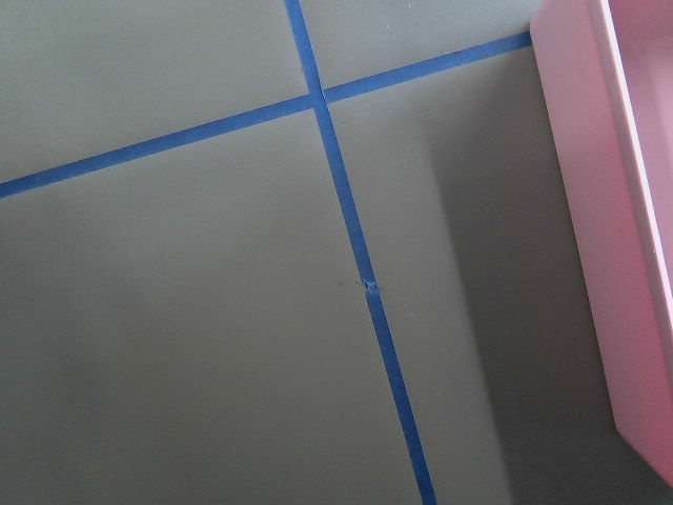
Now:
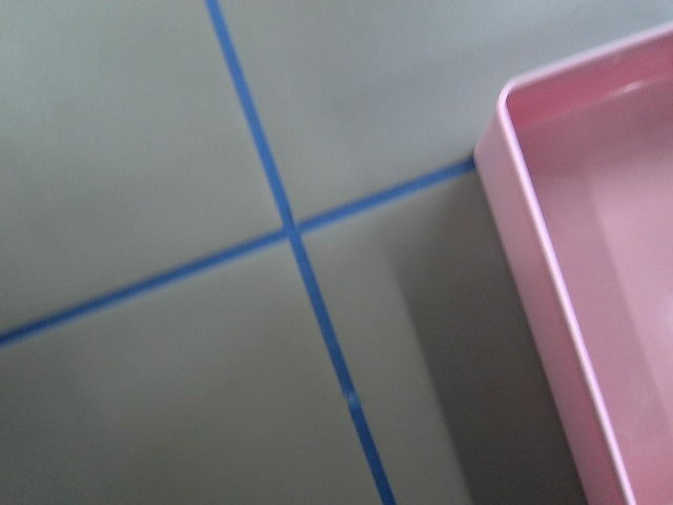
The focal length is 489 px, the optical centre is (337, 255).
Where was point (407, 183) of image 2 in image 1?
[452, 53]
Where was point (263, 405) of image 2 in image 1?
[272, 288]
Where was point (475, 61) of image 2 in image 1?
out of view
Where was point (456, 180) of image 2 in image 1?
[508, 54]
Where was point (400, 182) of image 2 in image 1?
[444, 51]
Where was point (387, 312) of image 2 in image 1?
[417, 197]
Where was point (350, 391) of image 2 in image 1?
[369, 279]
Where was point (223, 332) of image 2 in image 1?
[234, 205]
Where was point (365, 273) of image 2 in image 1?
[396, 151]
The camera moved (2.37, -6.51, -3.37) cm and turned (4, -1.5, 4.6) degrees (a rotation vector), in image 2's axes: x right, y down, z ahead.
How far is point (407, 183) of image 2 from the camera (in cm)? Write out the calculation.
Same point in image 1: (452, 53)
Lens distortion: small
Without the rotation = (452, 53) rotated by (-4, 1.5, -4.6) degrees = (447, 82)
Disparity in y = 82 - 183 = -101 px
Pixels from centre = 82 - 255 = -173 px
Depth = (focal length * move down - pixels from centre * move ahead) / disparity = (489 * (-6.51) - (-173) * (-3.37)) / (-101) = (-3183.39 - 583.01) / (-101) = -3766.4 / (-101) = 37.3 cm
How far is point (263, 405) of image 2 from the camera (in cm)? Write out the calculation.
Same point in image 1: (272, 288)
Lens distortion: small
Without the rotation = (272, 288) rotated by (-4, 1.5, -4.6) degrees = (289, 327)
Disparity in y = 327 - 405 = -78 px
Pixels from centre = 327 - 255 = 72 px
Depth = (focal length * move down - pixels from centre * move ahead) / disparity = (489 * (-6.51) - 72 * (-3.37)) / (-78) = (-3183.39 - (-242.64)) / (-78) = -2940.75 / (-78) = 37.7 cm
